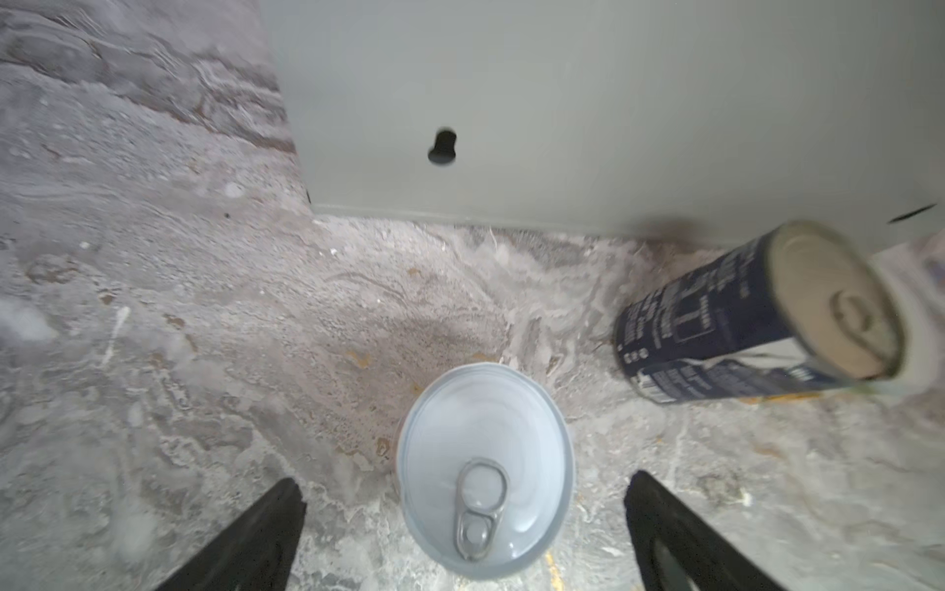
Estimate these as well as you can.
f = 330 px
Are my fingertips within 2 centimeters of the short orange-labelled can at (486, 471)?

no

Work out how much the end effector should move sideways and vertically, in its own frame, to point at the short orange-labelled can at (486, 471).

1.1 centimeters right and 2.9 centimeters down

